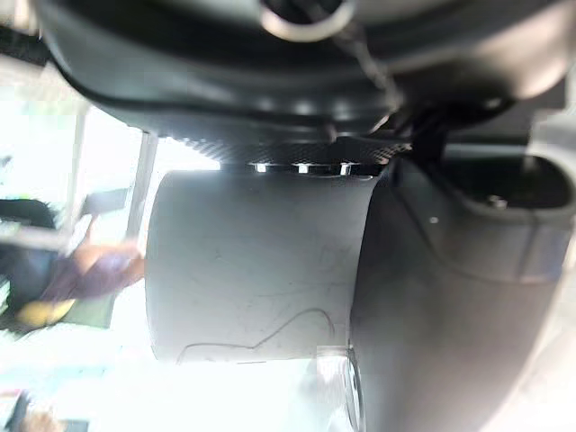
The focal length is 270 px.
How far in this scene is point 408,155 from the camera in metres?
0.051

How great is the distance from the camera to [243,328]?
0.239 ft

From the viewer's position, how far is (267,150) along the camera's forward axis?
7.3 cm

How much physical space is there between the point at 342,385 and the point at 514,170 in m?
0.066

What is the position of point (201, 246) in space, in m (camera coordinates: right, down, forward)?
(-0.026, 0.005, 0.072)

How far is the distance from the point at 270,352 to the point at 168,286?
0.108ft

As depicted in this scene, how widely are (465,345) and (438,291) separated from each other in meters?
0.011

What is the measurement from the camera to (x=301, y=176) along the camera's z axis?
0.078 m

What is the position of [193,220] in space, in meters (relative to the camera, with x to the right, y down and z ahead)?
(-0.029, -0.003, 0.074)

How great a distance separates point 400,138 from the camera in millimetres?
59

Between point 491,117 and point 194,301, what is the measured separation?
0.077m

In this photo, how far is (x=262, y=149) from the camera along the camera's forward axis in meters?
0.073

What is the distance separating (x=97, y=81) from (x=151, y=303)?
0.053 meters

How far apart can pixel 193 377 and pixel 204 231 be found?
0.138ft

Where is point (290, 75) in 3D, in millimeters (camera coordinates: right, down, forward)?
(-1, -25, 45)

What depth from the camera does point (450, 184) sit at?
4.3 cm

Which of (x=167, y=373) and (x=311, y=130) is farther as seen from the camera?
(x=167, y=373)

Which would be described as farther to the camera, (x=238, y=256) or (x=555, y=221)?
(x=238, y=256)

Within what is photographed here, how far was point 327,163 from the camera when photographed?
8.1cm

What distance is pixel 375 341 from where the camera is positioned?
0.203ft

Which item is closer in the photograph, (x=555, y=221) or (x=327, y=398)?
(x=555, y=221)
